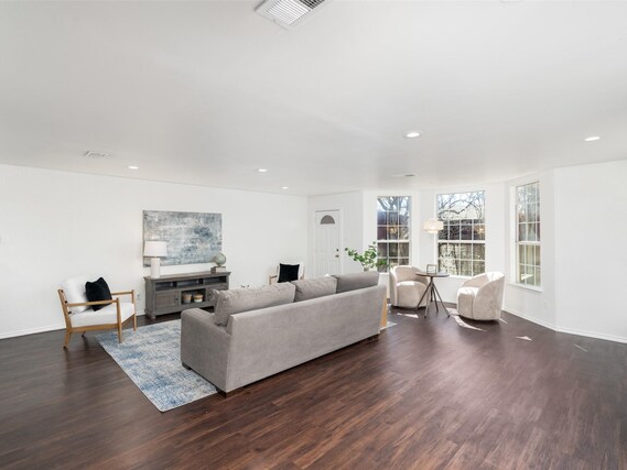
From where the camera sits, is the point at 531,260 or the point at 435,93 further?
the point at 531,260

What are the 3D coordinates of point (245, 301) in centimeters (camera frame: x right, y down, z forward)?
(-66, 64, 305)

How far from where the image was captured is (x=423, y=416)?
101 inches

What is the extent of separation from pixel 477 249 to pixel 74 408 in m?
6.71

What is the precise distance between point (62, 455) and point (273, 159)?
11.1 ft

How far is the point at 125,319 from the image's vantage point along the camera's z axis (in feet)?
14.1

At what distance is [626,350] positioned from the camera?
3987 millimetres

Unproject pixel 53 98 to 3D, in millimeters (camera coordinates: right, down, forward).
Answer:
(-1878, -987, 2299)

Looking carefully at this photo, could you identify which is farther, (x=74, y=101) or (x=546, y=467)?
(x=74, y=101)

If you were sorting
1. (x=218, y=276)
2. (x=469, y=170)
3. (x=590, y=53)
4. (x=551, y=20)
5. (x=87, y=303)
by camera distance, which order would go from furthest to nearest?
(x=218, y=276)
(x=469, y=170)
(x=87, y=303)
(x=590, y=53)
(x=551, y=20)

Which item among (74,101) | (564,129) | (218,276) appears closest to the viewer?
(74,101)

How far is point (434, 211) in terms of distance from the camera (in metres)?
6.92

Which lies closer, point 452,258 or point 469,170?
point 469,170

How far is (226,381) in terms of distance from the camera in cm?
283

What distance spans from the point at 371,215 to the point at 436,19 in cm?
579

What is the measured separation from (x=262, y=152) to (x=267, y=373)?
2.47 meters

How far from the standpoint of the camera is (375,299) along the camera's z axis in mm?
4296

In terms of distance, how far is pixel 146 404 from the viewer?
2730 mm

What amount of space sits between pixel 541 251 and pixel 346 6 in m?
5.21

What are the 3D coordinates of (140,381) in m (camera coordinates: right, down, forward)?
(-1.70, 1.44, 3.13)

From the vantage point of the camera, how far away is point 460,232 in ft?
22.1

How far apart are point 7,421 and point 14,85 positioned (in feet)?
8.20

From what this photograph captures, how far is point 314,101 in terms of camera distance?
7.73ft
